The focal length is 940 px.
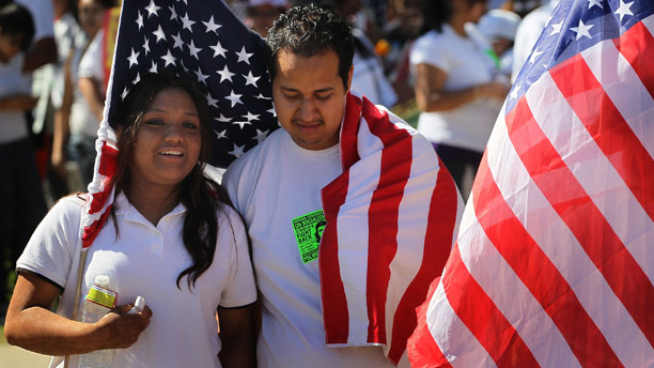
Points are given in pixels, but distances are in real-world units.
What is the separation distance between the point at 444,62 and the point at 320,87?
136 inches

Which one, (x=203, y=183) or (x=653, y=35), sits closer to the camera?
(x=653, y=35)

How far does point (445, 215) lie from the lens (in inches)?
134

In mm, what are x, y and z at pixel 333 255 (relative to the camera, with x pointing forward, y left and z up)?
(3259, -24, -246)

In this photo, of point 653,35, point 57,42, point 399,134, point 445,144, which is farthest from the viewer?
point 57,42

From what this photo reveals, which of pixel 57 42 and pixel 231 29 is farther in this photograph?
pixel 57 42

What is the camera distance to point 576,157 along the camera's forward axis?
2958 mm

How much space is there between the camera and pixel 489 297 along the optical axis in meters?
3.03

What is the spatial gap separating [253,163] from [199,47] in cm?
52

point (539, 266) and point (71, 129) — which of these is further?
point (71, 129)

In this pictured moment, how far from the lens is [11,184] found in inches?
285

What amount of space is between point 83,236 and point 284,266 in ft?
2.30

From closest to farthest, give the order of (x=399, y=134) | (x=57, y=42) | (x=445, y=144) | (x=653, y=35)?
(x=653, y=35) < (x=399, y=134) < (x=445, y=144) < (x=57, y=42)

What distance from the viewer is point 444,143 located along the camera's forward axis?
271 inches

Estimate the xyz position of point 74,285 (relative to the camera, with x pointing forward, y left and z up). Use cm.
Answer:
(320, 86, -34)

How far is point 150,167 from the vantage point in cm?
338

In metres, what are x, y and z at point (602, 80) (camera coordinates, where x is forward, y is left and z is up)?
(2.95, -0.86, 0.32)

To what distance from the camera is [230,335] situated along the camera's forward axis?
3.46 m

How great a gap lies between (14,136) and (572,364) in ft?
17.8

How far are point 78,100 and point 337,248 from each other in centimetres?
492

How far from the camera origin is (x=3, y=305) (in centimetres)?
720

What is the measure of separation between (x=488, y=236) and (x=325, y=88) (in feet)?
2.67

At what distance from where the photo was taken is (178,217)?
3.36 meters
